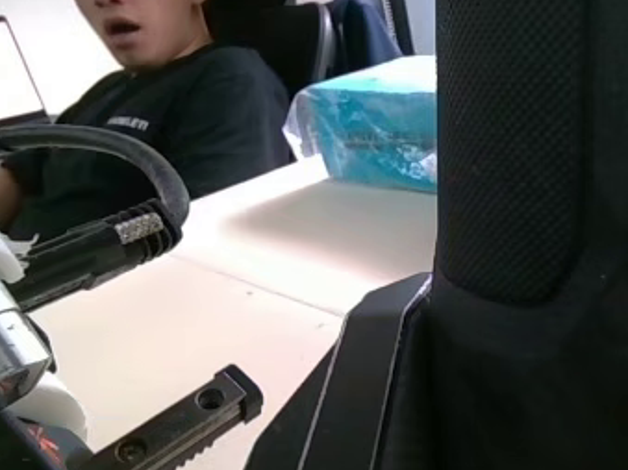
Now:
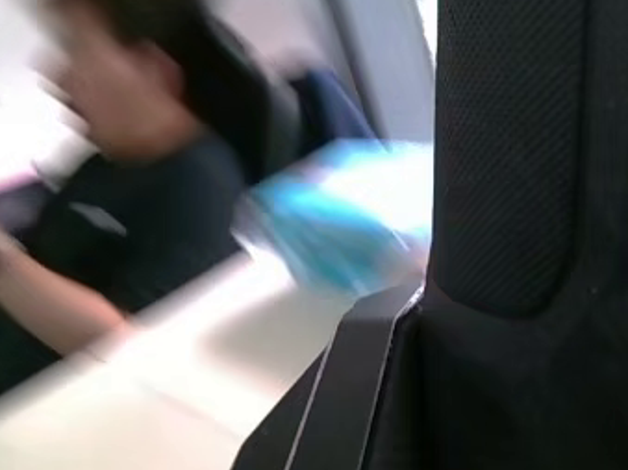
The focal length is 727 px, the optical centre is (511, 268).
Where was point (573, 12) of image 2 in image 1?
on the gripper
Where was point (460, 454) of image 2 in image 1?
on the gripper
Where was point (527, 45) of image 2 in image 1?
on the gripper
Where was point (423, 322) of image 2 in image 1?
on the gripper
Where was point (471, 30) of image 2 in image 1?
on the gripper
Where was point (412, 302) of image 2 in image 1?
on the gripper
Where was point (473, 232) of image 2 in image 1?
on the gripper
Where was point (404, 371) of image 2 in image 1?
on the gripper
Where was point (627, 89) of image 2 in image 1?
on the gripper
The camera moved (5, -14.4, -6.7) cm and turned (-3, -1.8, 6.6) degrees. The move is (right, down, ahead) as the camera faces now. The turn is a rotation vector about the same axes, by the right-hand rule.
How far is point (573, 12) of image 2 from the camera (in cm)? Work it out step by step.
In image 1: it moves with the camera, so can't triangulate
Depth ≈ 6.2 cm
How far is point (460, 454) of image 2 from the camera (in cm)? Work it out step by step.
In image 1: it moves with the camera, so can't triangulate
Depth ≈ 7.8 cm
